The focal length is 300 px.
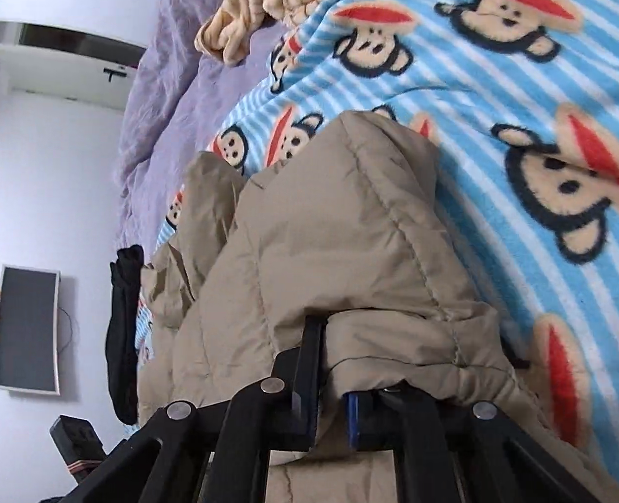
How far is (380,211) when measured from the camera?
0.116 meters

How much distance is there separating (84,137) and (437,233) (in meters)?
2.873

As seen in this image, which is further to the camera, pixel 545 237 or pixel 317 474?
pixel 317 474

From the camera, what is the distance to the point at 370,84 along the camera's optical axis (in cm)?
19.6

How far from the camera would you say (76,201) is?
1.709 m

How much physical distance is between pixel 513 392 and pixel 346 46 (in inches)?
10.17

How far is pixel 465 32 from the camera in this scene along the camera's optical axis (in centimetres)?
12.1

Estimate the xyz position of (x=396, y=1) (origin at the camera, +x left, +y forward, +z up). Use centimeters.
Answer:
(-5.9, 15.5, 18.0)

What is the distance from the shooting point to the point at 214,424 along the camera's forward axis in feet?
0.223

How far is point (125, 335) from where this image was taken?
63.6cm

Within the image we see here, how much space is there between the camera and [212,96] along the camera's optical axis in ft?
1.525

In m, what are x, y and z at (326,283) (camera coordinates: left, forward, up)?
(-0.006, 0.118, -0.012)

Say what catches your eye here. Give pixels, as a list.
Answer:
- wall-mounted screen [28, 327]

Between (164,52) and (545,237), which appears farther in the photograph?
(164,52)

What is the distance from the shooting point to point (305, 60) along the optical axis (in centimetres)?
23.8

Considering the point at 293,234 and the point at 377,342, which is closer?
the point at 377,342

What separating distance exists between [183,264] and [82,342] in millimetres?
1714

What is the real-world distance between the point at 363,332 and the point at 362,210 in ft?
0.161
